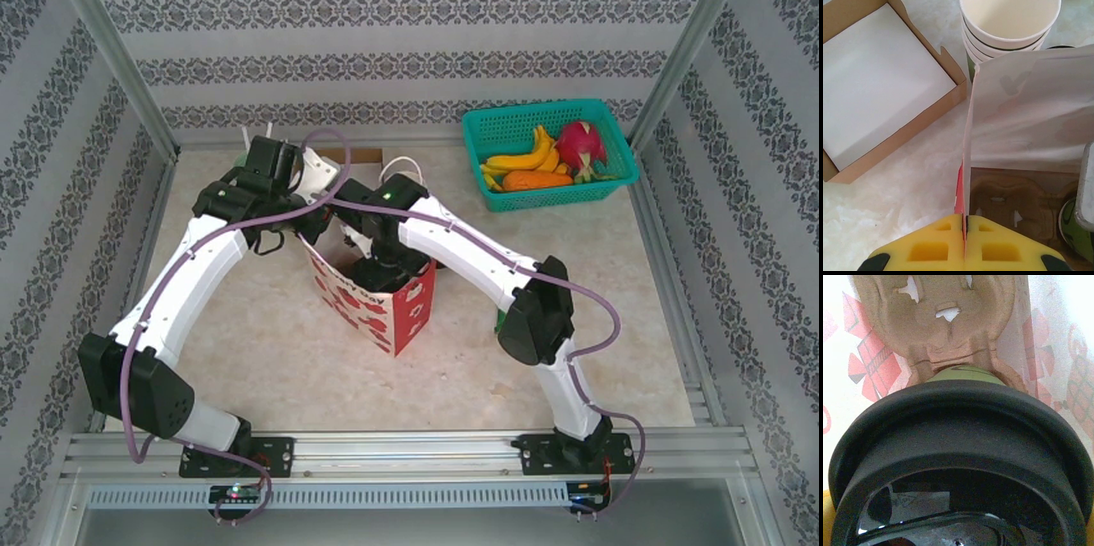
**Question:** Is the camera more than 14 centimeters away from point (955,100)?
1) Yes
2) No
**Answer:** 1

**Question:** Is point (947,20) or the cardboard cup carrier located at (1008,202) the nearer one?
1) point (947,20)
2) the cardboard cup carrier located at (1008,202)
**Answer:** 2

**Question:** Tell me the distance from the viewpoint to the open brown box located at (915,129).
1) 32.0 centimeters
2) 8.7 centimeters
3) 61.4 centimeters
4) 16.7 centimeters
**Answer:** 1

